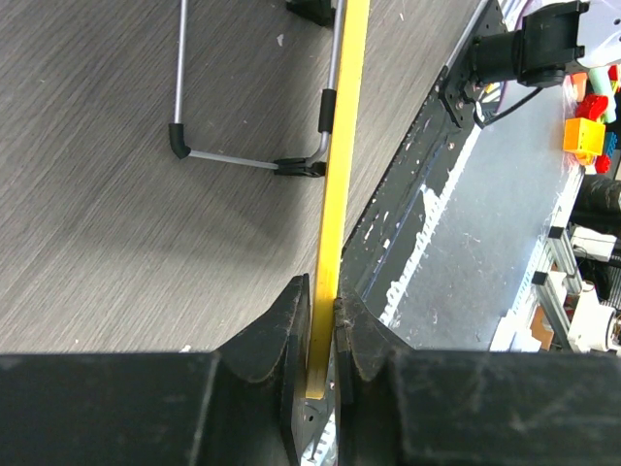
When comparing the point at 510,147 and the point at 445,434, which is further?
the point at 510,147

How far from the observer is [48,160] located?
26.7 cm

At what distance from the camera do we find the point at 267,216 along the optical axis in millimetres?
385

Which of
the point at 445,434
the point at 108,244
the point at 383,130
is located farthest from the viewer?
the point at 383,130

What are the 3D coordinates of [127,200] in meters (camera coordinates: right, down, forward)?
(-0.130, -0.023, 0.302)

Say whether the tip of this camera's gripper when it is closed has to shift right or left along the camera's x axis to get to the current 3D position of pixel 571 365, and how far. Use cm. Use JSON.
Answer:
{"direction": "right", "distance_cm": 1.8}

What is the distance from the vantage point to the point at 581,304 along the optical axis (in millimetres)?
1017

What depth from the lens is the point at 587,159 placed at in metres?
0.927

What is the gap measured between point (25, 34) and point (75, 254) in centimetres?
13.6

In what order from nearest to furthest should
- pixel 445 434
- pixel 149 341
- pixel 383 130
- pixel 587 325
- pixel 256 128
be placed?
pixel 445 434, pixel 149 341, pixel 256 128, pixel 383 130, pixel 587 325

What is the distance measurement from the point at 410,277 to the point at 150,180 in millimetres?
357

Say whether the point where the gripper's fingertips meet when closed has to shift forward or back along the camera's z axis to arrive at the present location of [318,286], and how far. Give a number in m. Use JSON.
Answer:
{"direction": "back", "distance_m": 0.027}

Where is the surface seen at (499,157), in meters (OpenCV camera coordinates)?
(0.311, -0.124, 0.678)

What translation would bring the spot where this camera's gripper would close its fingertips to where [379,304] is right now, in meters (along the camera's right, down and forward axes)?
(0.082, 0.068, 0.361)

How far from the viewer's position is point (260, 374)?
0.067m

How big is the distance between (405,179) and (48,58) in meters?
0.381

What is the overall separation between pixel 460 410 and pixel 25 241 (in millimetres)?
301

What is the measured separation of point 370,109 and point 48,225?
12.90 inches

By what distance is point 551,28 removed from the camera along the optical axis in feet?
1.562

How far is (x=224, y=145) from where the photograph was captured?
1.139 feet

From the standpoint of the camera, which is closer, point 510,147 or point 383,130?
point 383,130

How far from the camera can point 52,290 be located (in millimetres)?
278

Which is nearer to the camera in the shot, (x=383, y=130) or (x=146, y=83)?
(x=146, y=83)

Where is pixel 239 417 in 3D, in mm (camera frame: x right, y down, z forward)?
(-8, 21, 49)

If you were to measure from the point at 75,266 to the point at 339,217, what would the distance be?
0.235m

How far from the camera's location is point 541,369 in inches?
1.27

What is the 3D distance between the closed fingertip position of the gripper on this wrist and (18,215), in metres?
0.215
